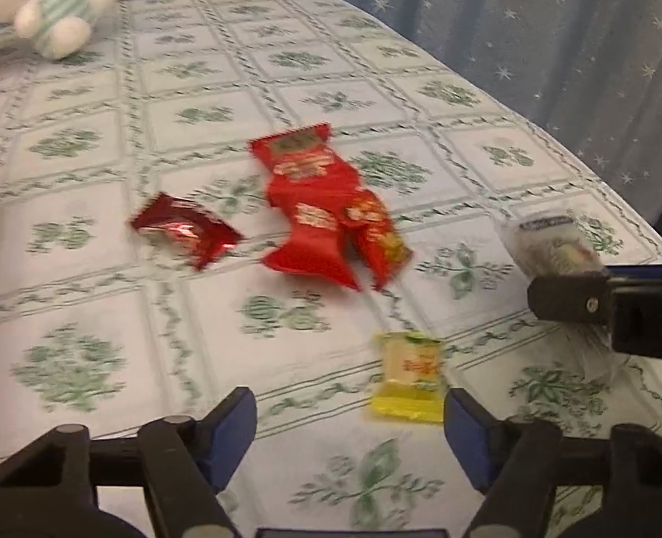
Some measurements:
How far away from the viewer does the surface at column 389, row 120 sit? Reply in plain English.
From the look of it, the surface at column 389, row 120 is 340 mm from the camera.

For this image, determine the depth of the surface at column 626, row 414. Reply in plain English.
Measured from the camera, the surface at column 626, row 414 is 191 mm away.

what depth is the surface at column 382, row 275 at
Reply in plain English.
The surface at column 382, row 275 has a depth from the camera of 229 mm.

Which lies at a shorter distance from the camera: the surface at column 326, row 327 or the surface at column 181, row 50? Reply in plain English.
Depth-wise, of the surface at column 326, row 327 and the surface at column 181, row 50, the nearer is the surface at column 326, row 327.

